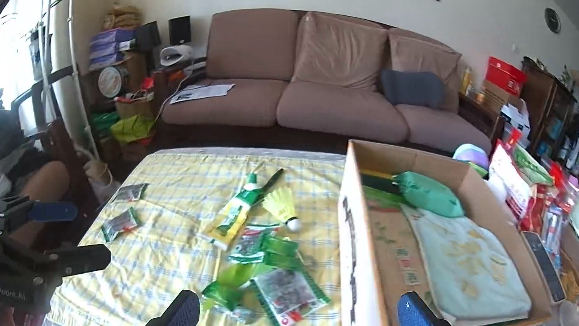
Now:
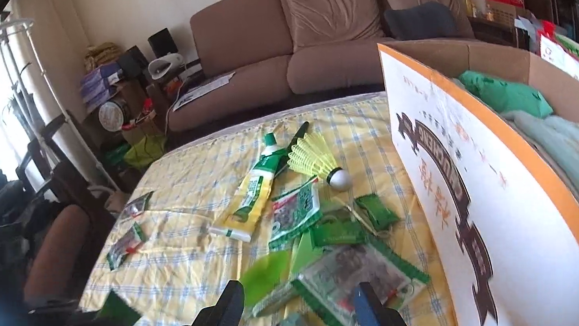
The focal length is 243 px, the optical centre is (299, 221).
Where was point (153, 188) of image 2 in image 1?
[148, 180]
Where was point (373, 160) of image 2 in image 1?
[320, 216]
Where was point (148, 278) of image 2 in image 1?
[143, 256]
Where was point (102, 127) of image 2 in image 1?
[98, 89]
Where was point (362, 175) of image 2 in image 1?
[309, 224]
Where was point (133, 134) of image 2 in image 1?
[125, 108]
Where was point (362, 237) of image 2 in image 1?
[295, 266]
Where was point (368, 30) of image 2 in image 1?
[363, 82]
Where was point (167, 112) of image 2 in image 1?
[164, 102]
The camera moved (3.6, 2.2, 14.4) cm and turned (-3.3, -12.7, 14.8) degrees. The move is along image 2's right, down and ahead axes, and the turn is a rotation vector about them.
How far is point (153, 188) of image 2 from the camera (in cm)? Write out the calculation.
Match in image 1: (148, 180)
Lens distortion: too large to triangulate
Estimated depth ≈ 45.3 cm
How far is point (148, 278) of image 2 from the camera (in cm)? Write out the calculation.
Match in image 1: (143, 256)
Lens distortion: too large to triangulate
Estimated depth ≈ 28.2 cm
